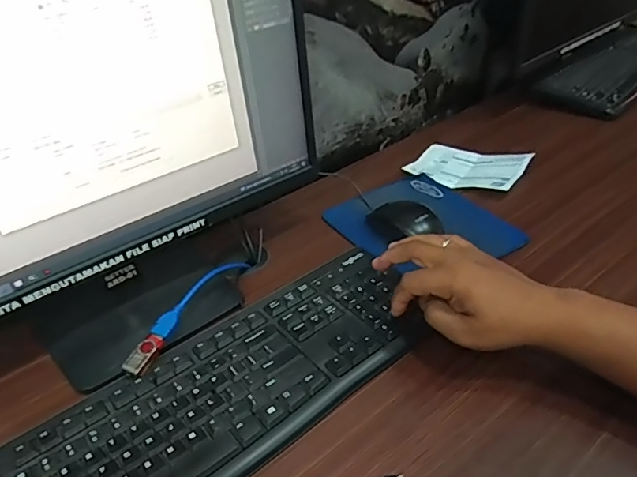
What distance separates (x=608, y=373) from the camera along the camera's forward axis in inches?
14.94

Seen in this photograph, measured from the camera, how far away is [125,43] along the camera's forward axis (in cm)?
43.0

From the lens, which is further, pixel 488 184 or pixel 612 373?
pixel 488 184

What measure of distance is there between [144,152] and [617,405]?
47.6 centimetres

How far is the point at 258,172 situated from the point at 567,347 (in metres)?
0.358

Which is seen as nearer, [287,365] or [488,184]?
[287,365]

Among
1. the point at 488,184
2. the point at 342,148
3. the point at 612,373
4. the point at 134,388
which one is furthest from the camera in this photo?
the point at 342,148

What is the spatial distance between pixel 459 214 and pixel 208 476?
45.2 centimetres

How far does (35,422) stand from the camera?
0.435 meters

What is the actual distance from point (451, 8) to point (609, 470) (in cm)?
72.8

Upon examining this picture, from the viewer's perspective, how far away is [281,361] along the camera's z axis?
0.446 metres

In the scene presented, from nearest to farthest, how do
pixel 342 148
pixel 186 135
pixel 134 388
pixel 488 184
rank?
pixel 134 388
pixel 186 135
pixel 488 184
pixel 342 148

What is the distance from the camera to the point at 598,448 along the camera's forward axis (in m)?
0.371

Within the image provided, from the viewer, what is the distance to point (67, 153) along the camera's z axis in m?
0.432

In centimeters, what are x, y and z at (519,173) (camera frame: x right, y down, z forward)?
(27.5, -8.6, 68.0)

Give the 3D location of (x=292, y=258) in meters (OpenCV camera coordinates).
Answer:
(-0.032, 0.027, 0.610)

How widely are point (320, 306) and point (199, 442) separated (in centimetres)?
18.0

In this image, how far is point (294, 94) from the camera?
555mm

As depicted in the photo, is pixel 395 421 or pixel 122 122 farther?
pixel 122 122

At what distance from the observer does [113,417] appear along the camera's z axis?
1.342 feet

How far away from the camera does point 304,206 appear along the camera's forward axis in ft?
2.230

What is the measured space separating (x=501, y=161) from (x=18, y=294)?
0.623 meters

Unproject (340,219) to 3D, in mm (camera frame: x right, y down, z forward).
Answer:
(30, -22, 655)
